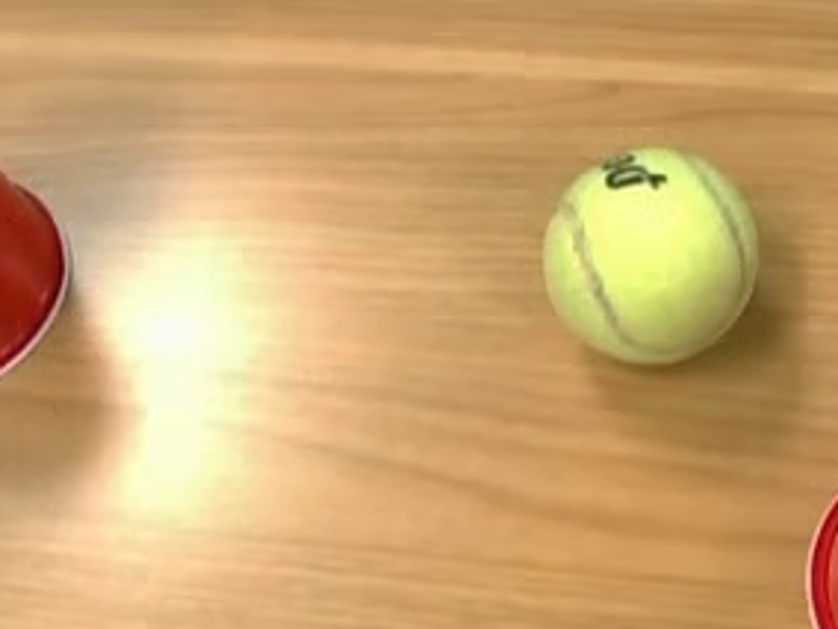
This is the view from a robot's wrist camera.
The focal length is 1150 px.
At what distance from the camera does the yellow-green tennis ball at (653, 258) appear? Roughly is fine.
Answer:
Roughly 32 centimetres.
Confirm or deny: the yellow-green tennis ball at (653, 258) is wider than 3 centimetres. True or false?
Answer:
True.
